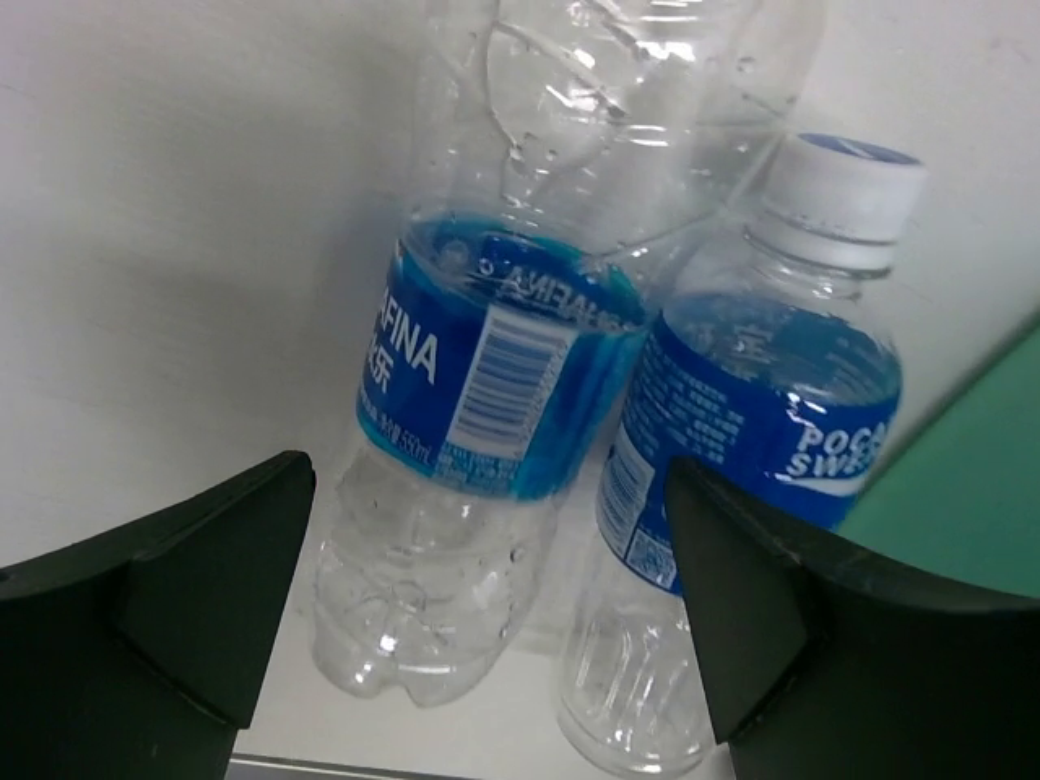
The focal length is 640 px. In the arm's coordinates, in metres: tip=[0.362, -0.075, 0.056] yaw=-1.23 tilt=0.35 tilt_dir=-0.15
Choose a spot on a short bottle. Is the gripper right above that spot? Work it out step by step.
Short bottle: at (767, 377)
Spot straight below the gripper: (484, 467)
Offset right in the picture: about 0.061 m
Offset up in the picture: about 0.023 m
Picture right, in the arm's axes = (cos(yaw), sin(yaw)) = (cos(-1.23), sin(-1.23)) = (0.334, -0.942)
Picture up, in the arm's axes = (-sin(yaw), cos(yaw)) = (0.942, 0.334)
Move = offset right * picture right + offset up * picture up = 0.061 * (0.334, -0.942) + 0.023 * (0.942, 0.334) = (0.042, -0.050) m
Goal = tip + move = (0.362, -0.075) + (0.042, -0.050) = (0.404, -0.125) m
Length of the move = sqrt(0.042^2 + (-0.050)^2) = 0.065 m
Lined up (within 0.02 m)? 0.065 >= 0.02, so no
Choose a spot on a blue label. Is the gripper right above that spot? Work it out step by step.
Blue label: at (504, 350)
Spot straight below the gripper: (484, 467)
Offset right in the picture: about 0.004 m
Offset up in the picture: about 0.037 m
Picture right, in the arm's axes = (cos(yaw), sin(yaw)) = (cos(-1.23), sin(-1.23)) = (0.334, -0.942)
Picture up, in the arm's axes = (-sin(yaw), cos(yaw)) = (0.942, 0.334)
Move = offset right * picture right + offset up * picture up = 0.004 * (0.334, -0.942) + 0.037 * (0.942, 0.334) = (0.036, 0.009) m
Goal = tip + move = (0.362, -0.075) + (0.036, 0.009) = (0.398, -0.066) m
Length of the move = sqrt(0.036^2 + 0.009^2) = 0.037 m
Lined up (within 0.02 m)? 0.037 >= 0.02, so no
